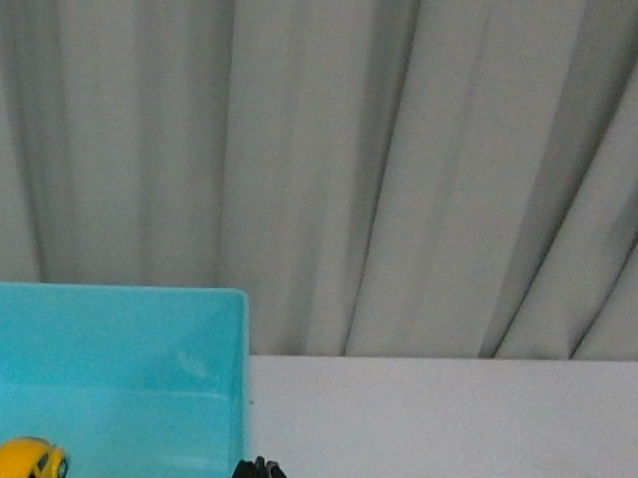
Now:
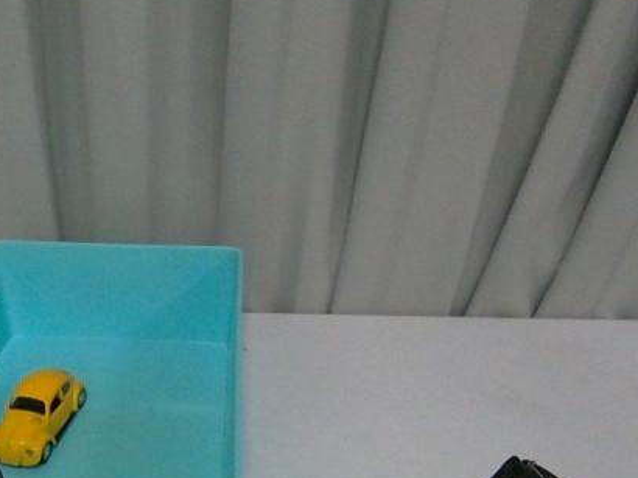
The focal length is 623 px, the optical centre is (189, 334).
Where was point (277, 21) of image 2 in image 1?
[281, 30]
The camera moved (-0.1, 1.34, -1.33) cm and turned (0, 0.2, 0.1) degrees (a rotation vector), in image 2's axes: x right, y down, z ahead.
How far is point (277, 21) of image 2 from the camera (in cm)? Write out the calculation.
In image 1: (281, 30)
Lens distortion: small
Corrected for the turn = (281, 30) rotated by (0, -0.2, -0.1) degrees = (278, 30)
Parallax in y = 30 - 21 = 9 px, too small to triangulate
Depth by eye ~ 46.2 cm
